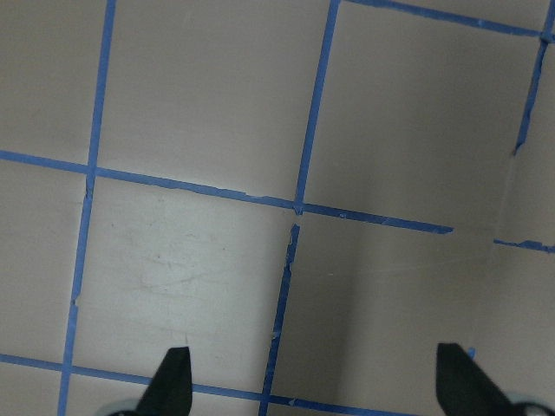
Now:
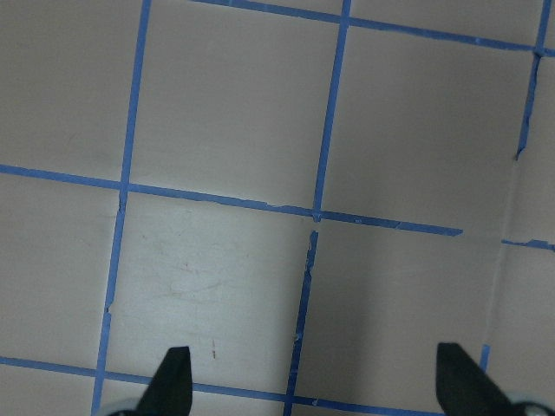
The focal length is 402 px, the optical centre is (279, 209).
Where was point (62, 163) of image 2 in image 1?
[24, 143]
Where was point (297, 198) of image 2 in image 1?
[279, 189]
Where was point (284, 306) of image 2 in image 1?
[262, 302]
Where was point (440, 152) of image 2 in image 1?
[434, 144]
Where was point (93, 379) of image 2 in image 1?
[59, 373]
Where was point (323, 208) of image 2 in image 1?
[305, 200]
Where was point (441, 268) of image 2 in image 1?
[429, 267]
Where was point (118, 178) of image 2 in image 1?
[85, 162]
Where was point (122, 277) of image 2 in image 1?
[89, 268]
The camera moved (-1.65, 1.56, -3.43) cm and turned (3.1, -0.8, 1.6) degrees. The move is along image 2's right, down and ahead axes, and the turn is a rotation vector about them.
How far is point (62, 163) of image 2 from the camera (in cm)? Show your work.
Match in image 1: (24, 143)
Lens distortion: small
Without the rotation = (24, 143) rotated by (-3.1, 0.8, -1.6) degrees = (32, 173)
Shift in x = 32 - 62 = -30 px
Pixels from centre = 32 - 279 = -247 px
Depth = (focal length · move right - pixels from centre · move ahead) / shift = (402 · (-1.65) - (-247) · (-3.43)) / (-30) = (-663.3 - 847.21) / (-30) = -1510.51 / (-30) = 50.4 cm
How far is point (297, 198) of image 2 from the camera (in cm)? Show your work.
Match in image 1: (279, 189)
Lens distortion: small
Without the rotation = (279, 189) rotated by (-3.1, 0.8, -1.6) degrees = (284, 211)
Shift in x = 284 - 297 = -13 px
Pixels from centre = 284 - 279 = 5 px
Depth = (focal length · move right - pixels from centre · move ahead) / shift = (402 · (-1.65) - 5 · (-3.43)) / (-13) = (-663.3 - (-17.15)) / (-13) = -646.15 / (-13) = 49.7 cm
